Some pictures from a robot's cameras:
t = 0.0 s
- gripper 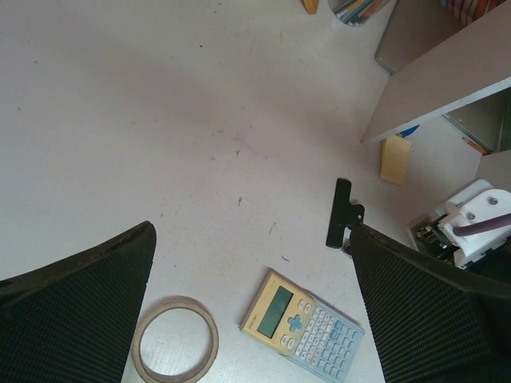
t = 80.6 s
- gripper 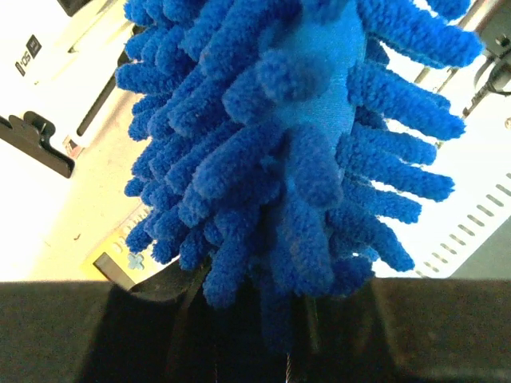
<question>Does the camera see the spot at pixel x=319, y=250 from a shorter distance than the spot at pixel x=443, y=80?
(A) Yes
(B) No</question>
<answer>(A)</answer>
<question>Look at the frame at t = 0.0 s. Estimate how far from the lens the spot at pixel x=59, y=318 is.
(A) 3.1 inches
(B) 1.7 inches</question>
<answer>(A)</answer>
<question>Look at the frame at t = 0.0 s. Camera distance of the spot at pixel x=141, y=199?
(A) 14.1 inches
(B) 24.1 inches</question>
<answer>(A)</answer>
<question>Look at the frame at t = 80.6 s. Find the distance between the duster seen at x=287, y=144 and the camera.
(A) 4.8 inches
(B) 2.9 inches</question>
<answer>(B)</answer>
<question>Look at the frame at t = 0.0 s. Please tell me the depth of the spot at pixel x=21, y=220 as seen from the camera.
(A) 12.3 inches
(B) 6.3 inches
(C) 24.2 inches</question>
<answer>(A)</answer>
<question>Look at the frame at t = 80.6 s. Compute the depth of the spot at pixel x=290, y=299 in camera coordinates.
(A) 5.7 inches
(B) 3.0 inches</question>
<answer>(B)</answer>
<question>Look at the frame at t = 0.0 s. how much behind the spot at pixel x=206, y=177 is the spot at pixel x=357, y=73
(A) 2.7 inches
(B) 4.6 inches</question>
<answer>(B)</answer>
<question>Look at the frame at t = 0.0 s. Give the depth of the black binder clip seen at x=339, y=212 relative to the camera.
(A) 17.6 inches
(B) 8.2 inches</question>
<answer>(A)</answer>
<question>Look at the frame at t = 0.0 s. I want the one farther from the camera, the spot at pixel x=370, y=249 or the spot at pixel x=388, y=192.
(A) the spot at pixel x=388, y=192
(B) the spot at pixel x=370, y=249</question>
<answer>(A)</answer>
